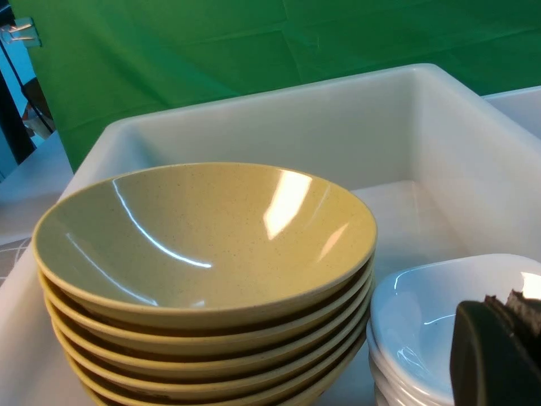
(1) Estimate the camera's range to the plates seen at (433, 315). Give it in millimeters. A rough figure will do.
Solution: 311 millimetres
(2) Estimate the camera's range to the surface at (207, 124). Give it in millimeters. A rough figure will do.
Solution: 591 millimetres
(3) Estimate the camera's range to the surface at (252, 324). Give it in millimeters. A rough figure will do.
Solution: 259 millimetres
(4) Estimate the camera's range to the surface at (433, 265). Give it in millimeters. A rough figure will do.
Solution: 328 millimetres
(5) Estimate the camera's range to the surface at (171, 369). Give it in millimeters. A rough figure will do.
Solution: 255 millimetres
